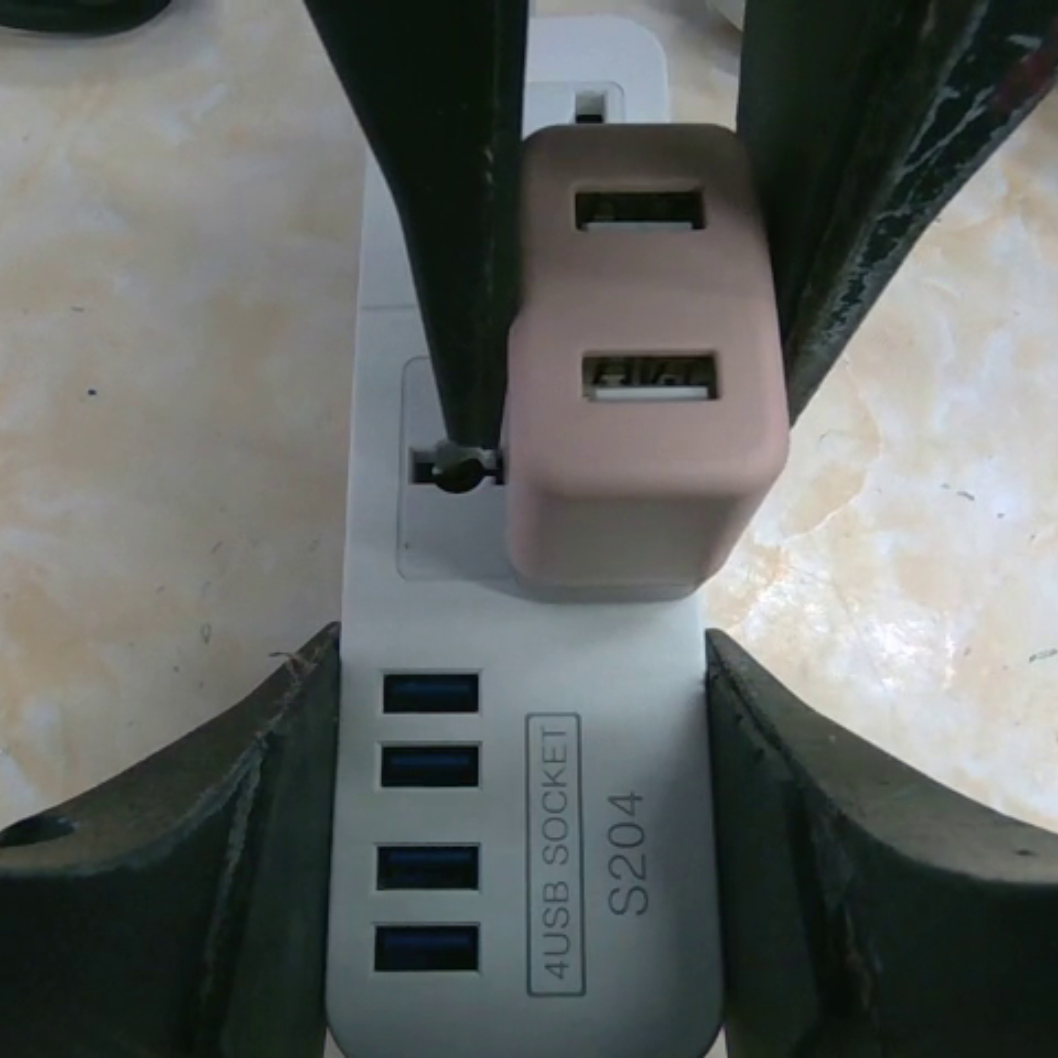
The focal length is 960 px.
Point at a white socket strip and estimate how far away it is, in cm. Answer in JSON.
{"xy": [560, 964], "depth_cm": 11.4}
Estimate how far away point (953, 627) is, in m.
0.170
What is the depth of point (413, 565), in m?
0.128
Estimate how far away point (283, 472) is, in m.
0.165
